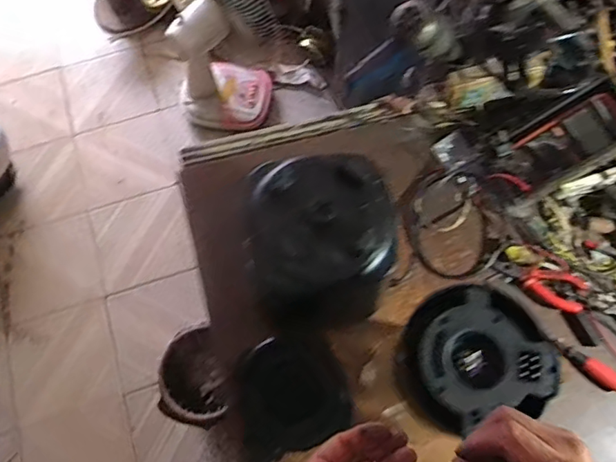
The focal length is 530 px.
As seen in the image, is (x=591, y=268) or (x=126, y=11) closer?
(x=591, y=268)

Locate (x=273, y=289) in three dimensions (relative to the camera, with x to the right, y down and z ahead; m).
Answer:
(-0.040, 0.067, 0.611)

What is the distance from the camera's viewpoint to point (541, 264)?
78.4 cm

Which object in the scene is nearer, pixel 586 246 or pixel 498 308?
pixel 498 308

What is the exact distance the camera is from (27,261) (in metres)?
1.627

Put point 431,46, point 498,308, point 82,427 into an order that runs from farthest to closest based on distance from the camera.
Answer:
point 82,427, point 431,46, point 498,308

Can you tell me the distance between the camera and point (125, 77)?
1838 millimetres

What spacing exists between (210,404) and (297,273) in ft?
2.849

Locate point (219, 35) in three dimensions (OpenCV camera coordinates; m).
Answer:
(-0.243, -0.535, 1.457)

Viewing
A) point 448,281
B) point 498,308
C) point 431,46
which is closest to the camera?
point 498,308

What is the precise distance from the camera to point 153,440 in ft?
4.743

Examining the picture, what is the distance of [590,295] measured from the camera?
767 mm

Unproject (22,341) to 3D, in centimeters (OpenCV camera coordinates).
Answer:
(-80.8, 31.2, 150.4)

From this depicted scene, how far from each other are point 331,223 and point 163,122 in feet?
4.373

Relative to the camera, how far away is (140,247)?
1.609 metres

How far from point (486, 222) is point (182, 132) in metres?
1.195

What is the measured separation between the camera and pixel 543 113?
2.580ft

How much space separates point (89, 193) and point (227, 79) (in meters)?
0.574

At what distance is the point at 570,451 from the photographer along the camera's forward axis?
362 mm

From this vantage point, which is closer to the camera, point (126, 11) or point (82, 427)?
point (82, 427)

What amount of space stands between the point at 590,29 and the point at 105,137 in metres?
1.470

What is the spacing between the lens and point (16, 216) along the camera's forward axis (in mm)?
1683

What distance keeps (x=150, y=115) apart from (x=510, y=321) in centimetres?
153.7
